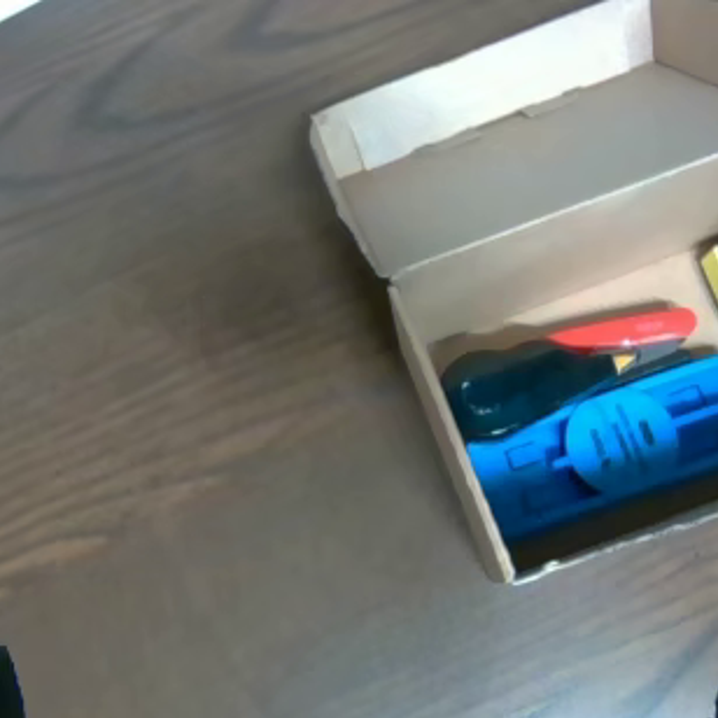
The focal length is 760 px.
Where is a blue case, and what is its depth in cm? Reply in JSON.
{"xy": [672, 427], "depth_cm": 36.8}
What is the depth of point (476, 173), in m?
0.375
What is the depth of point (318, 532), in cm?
40.4
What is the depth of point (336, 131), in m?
0.412
